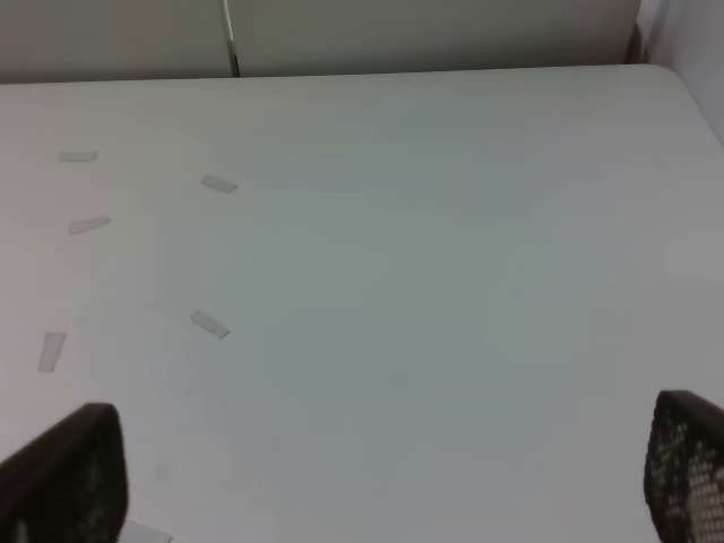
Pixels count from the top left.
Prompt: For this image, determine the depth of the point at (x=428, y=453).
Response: about 406 millimetres

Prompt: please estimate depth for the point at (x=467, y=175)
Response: about 571 millimetres

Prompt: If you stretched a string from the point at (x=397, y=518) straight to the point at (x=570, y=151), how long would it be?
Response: about 354 millimetres

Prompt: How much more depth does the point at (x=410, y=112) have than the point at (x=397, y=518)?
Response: about 249 millimetres

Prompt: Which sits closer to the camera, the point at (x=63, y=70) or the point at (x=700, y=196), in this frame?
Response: the point at (x=700, y=196)

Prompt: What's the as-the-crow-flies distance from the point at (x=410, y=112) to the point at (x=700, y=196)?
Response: about 253 millimetres

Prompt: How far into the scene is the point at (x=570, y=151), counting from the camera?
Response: about 590 millimetres

